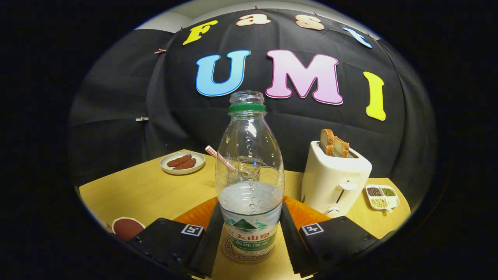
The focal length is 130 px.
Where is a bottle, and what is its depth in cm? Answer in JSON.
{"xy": [249, 176], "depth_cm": 9.0}
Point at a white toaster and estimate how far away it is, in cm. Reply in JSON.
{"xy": [336, 174], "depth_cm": 16.6}
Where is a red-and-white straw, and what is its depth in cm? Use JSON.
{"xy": [210, 150], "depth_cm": 26.3}
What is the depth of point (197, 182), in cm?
36.3
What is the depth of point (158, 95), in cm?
68.8
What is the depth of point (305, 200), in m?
0.227
